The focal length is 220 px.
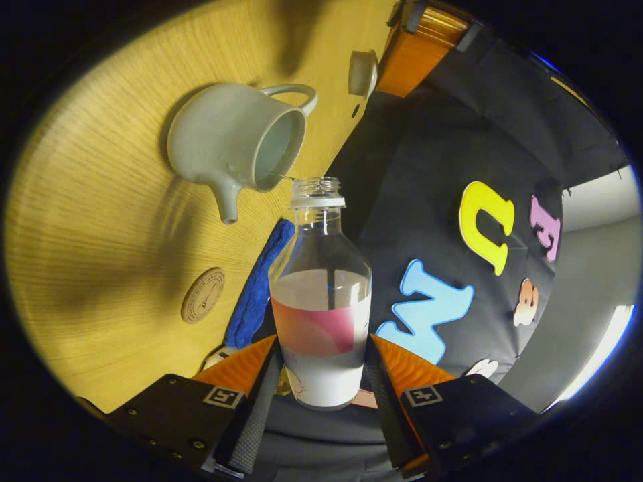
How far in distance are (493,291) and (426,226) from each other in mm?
402

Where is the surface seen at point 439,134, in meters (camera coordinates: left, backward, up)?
(-0.449, -0.629, 0.465)

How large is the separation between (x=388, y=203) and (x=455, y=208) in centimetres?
25.2

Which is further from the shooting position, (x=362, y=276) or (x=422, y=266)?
(x=422, y=266)

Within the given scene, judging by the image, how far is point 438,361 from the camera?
1.732 ft

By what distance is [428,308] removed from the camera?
561 mm

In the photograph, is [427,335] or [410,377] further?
[427,335]

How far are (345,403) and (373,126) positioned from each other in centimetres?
80.6

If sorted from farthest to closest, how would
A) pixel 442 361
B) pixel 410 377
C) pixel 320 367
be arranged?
pixel 442 361
pixel 320 367
pixel 410 377

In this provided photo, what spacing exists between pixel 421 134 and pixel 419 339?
795 mm

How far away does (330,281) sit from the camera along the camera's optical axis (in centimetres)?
9.9

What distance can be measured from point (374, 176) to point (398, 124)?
26.2cm

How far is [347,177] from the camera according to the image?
2.143 feet

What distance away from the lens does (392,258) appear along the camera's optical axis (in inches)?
23.32

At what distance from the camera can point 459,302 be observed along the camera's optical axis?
22.18 inches

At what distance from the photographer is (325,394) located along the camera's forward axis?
11.1 cm

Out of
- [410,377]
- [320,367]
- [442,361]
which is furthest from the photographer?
[442,361]

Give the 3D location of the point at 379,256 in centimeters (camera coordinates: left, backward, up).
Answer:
(-16.6, -59.4, -4.8)

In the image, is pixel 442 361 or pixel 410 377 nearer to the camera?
pixel 410 377

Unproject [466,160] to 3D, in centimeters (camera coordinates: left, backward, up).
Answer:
(-55.7, -62.7, 35.9)

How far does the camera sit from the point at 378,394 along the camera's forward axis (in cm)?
8.3

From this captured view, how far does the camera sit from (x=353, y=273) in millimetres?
104

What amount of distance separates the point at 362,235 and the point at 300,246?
51.4 cm
